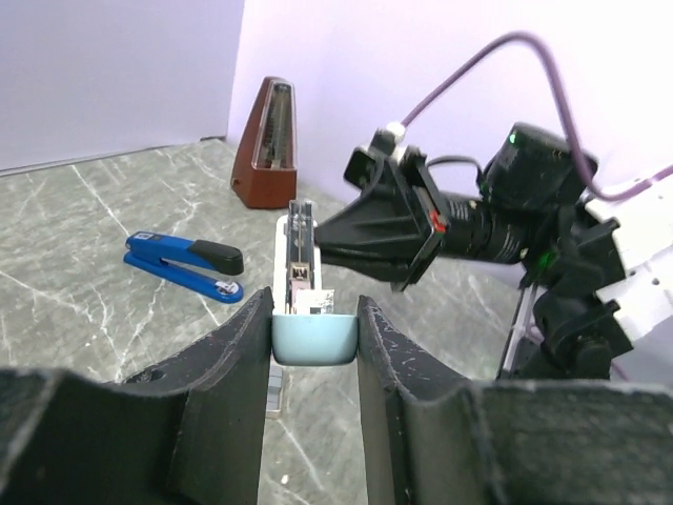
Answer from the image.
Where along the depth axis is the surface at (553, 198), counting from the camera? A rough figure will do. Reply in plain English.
Somewhere near 330 mm.
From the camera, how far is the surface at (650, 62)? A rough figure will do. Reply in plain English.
I'd estimate 548 mm.
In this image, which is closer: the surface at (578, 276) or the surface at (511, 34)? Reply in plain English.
The surface at (578, 276).
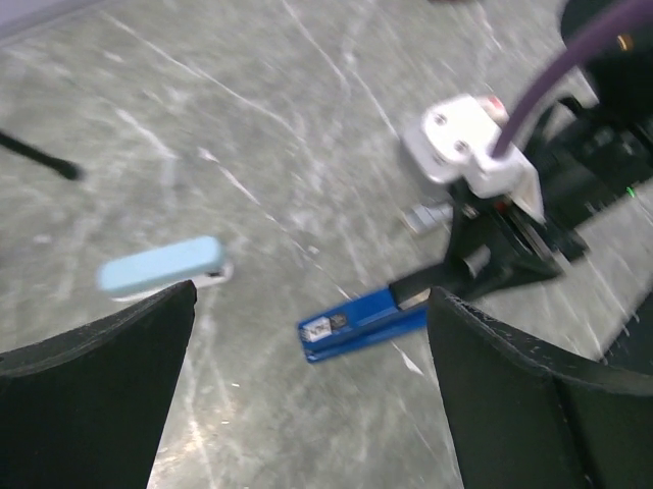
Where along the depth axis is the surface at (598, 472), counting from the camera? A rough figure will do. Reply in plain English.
Somewhere near 60 mm.
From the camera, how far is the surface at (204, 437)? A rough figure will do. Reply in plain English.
I'd estimate 314 mm.
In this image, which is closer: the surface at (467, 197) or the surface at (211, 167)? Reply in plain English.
The surface at (467, 197).
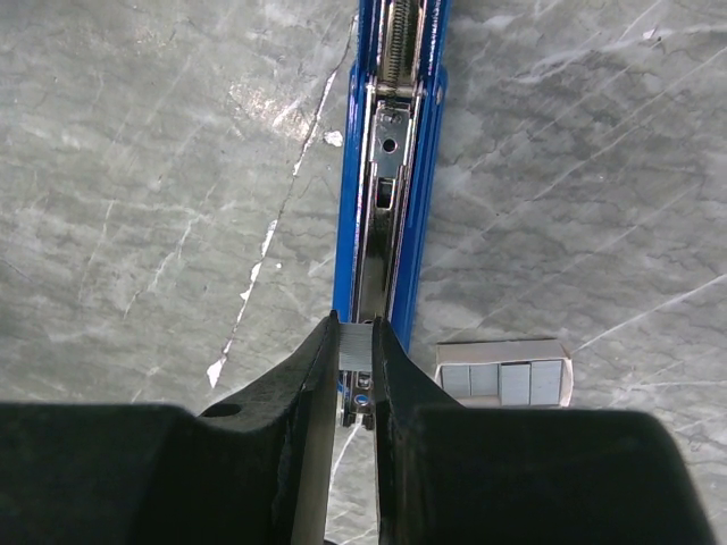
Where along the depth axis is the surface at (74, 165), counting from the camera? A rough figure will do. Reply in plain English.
Somewhere near 179 mm.
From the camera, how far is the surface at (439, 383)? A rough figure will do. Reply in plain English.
I'd estimate 210 mm.
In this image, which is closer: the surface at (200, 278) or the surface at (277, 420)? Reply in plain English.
The surface at (277, 420).
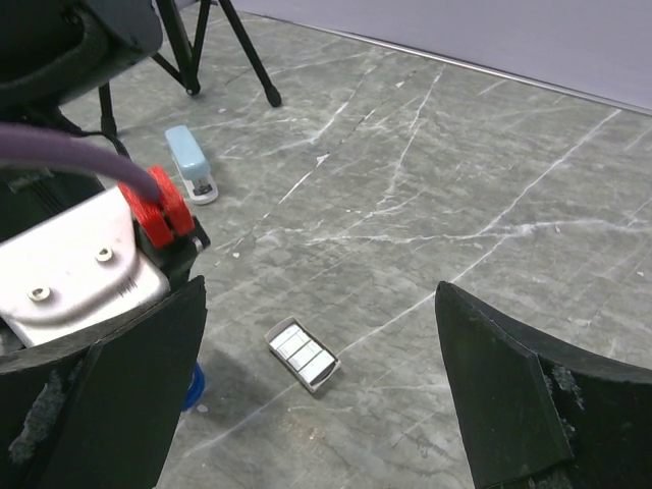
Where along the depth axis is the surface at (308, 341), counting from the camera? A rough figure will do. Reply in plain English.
Somewhere near 311 mm.
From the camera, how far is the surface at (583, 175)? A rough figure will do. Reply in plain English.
I'd estimate 438 mm.
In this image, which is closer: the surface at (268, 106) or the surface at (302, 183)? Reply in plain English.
The surface at (302, 183).
